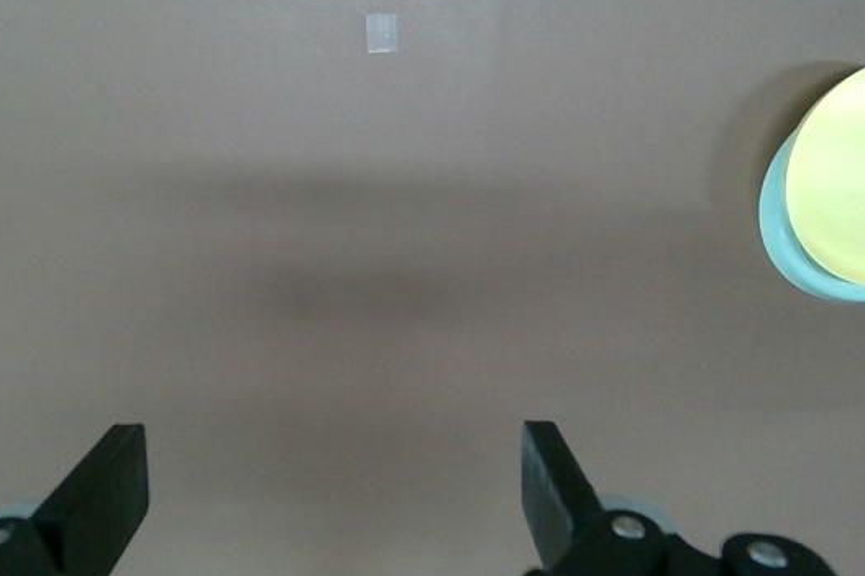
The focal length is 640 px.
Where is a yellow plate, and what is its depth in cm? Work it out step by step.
Location: (841, 160)
Endpoints: (840, 84), (840, 276)
Apparent span = 276 - 84 = 192 px
Physical span ≈ 15.6 cm
Depth = focal length * physical span / apparent span = 640 * 15.6 / 192 = 52.0 cm
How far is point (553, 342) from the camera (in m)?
0.552
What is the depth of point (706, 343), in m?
0.553
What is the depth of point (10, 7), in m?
0.500
